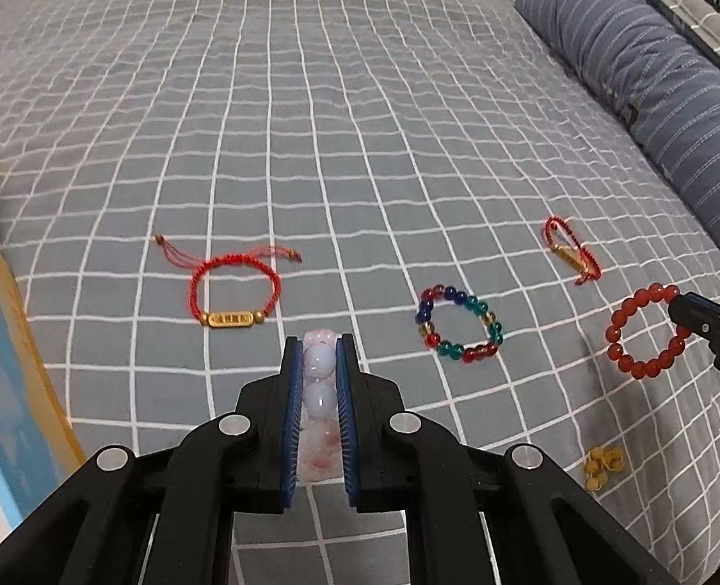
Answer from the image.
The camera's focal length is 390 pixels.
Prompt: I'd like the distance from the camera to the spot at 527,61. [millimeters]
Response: 683 millimeters

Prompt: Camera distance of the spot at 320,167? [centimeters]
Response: 36.4 centimeters

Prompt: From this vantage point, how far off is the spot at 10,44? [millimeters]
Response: 440 millimeters

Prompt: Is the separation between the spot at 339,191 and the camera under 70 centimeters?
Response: yes

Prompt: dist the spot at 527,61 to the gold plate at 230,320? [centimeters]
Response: 80.7 centimeters

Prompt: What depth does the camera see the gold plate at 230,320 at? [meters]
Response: 0.246 meters

